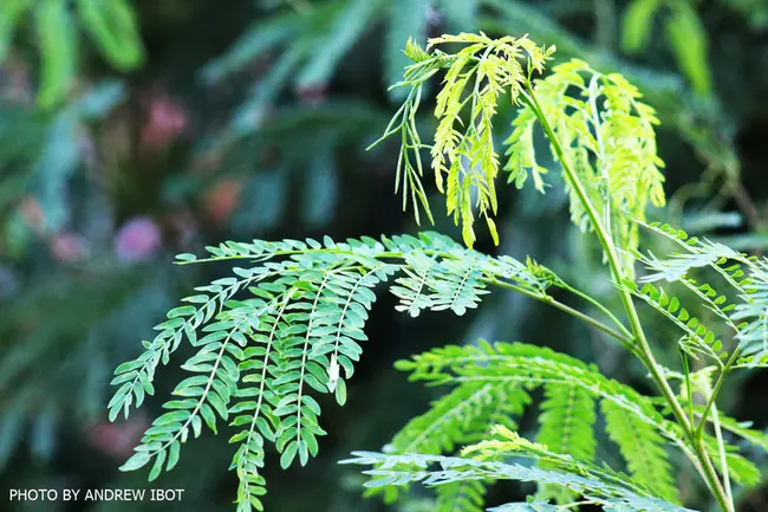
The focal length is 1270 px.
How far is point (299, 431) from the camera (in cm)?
54.8
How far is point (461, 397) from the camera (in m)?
0.697
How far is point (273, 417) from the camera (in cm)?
55.8
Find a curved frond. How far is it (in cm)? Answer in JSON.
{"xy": [642, 451], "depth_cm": 69.3}
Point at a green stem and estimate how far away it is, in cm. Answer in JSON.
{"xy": [567, 310], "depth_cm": 59.5}
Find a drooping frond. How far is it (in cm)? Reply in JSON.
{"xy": [305, 347], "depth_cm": 56.2}
